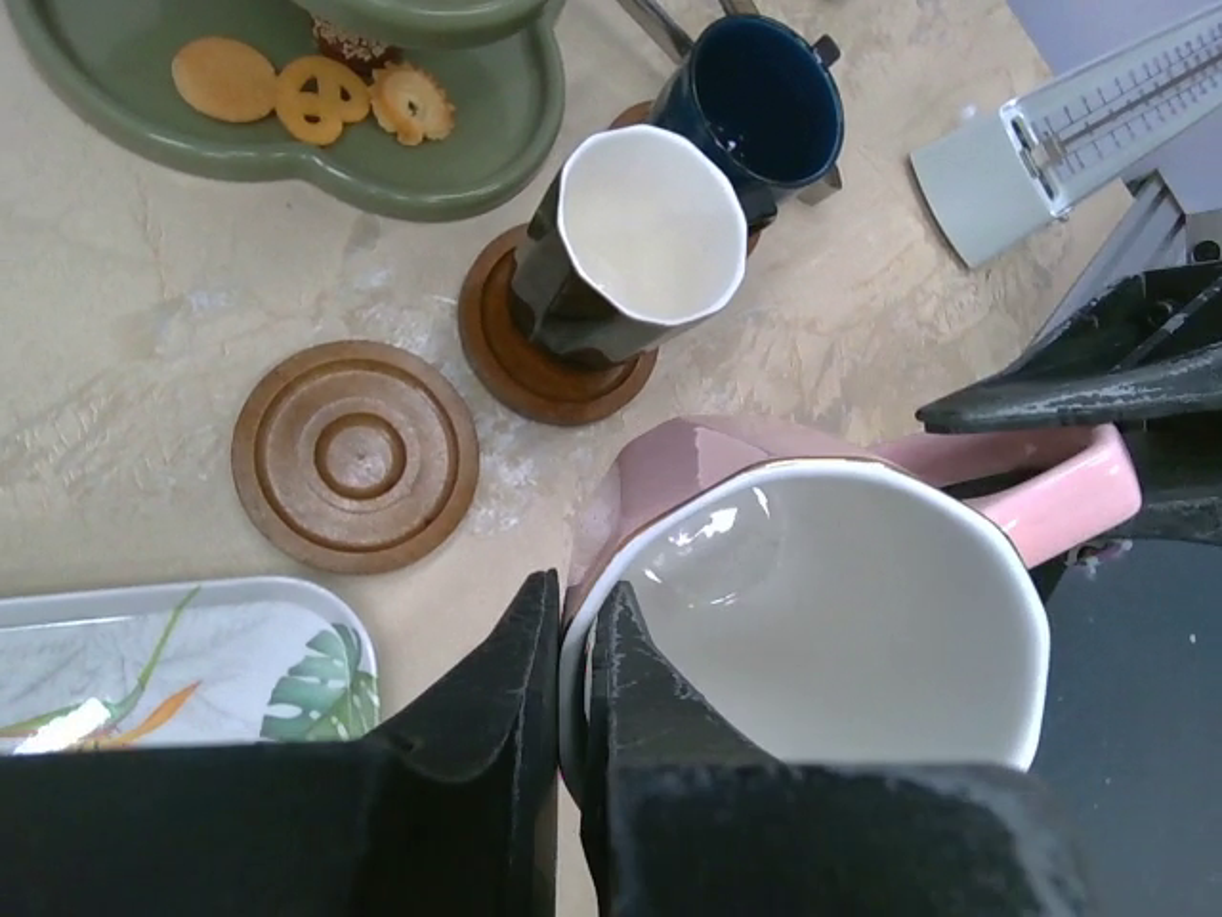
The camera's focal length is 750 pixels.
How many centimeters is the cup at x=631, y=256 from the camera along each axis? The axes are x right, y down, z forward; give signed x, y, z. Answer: (0.3, -8.6, 30.7)
